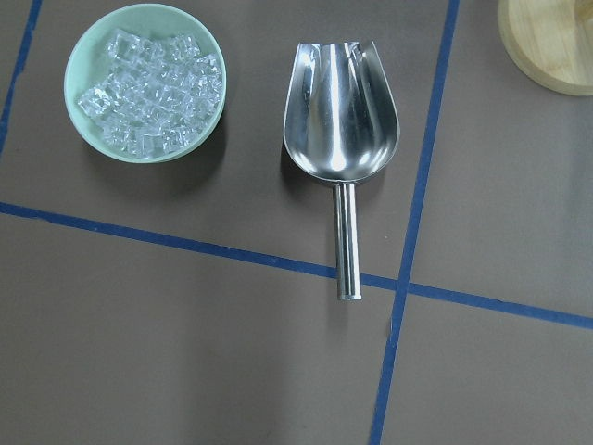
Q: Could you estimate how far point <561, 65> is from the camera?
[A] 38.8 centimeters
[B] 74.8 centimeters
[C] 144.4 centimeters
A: [A]
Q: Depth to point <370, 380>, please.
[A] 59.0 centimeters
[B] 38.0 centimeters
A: [B]
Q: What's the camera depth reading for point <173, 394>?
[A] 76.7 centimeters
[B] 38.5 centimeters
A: [B]
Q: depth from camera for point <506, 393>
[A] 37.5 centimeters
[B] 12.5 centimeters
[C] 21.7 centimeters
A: [A]
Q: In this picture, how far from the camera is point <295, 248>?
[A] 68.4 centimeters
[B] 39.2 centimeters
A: [B]
